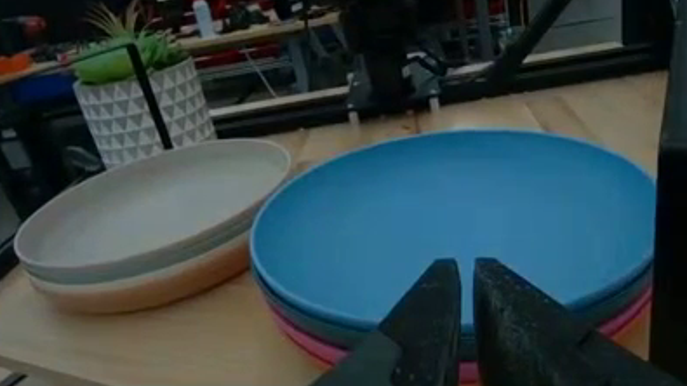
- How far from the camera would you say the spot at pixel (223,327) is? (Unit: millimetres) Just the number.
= 327
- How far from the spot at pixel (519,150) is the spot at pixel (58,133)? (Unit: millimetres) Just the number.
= 3065
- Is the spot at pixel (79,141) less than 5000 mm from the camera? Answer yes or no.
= Yes
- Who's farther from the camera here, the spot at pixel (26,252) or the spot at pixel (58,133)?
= spot at pixel (58,133)
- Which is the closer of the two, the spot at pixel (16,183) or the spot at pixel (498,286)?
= spot at pixel (498,286)
